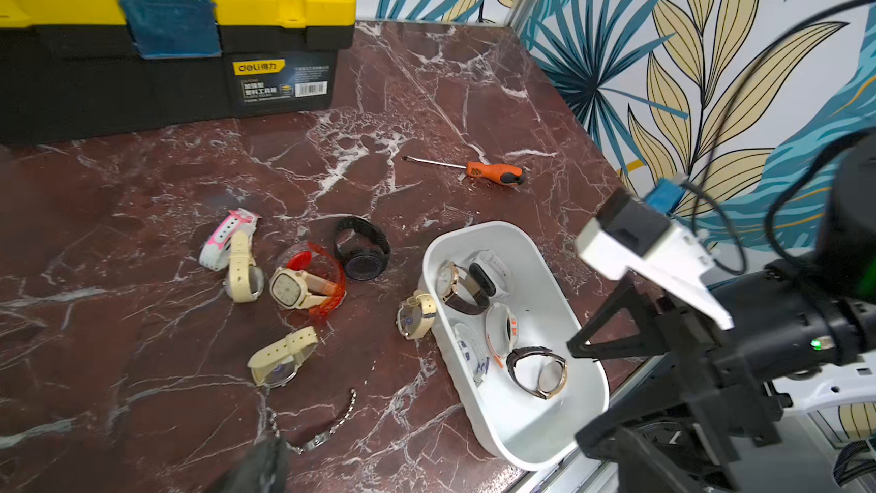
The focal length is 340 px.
**Question:** Find: distance between gripper tips and the storage box at 107,44. A rough figure will do.
**Answer:** 42 centimetres

**Question:** Is 20 centimetres more than the distance from the fingertips to the watch at 452,274? Reply YES or NO.
**Answer:** NO

